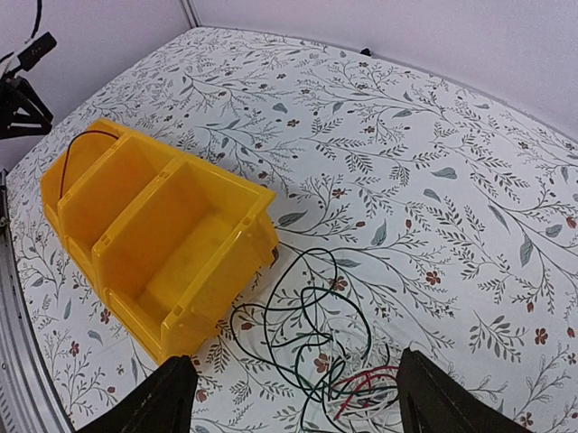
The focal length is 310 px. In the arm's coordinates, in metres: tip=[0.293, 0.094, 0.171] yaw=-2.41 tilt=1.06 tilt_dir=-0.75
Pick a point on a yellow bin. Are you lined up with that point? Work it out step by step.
Yellow bin: pixel (167, 232)
Where the gripper would land if it went straight down: (325, 389)
Offset right in the picture ≈ -0.156 m
Offset up in the picture ≈ 0.156 m
Picture right, in the arm's axes = (cos(yaw), sin(yaw)) = (cos(-2.41), sin(-2.41)) = (-0.744, -0.668)
Picture up, in the arm's axes = (-sin(yaw), cos(yaw)) = (0.668, -0.744)
Move = offset right * picture right + offset up * picture up = -0.156 * (-0.744, -0.668) + 0.156 * (0.668, -0.744) = (0.220, -0.012) m
New position = tip + move = (0.293, 0.094) + (0.220, -0.012) = (0.513, 0.082) m
Distance to move = sqrt(0.220^2 + (-0.012)^2) = 0.220 m
Lined up (within 0.02 m)? 0.220 >= 0.02, so no
